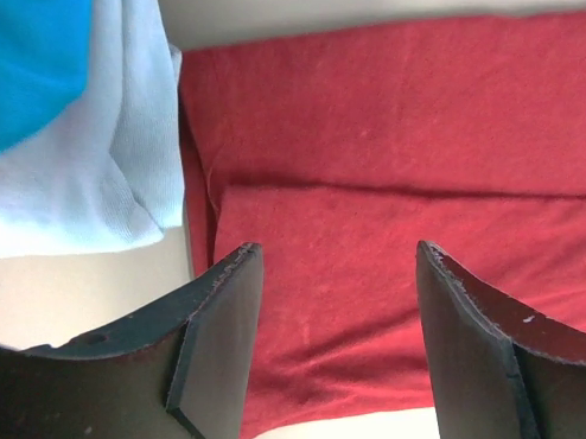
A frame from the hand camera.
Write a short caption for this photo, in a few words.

Gripper above a folded red cloth

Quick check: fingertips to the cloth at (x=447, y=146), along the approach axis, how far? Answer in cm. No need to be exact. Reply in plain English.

About 6 centimetres, forward only.

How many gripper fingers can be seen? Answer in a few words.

Two gripper fingers

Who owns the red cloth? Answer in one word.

Unknown

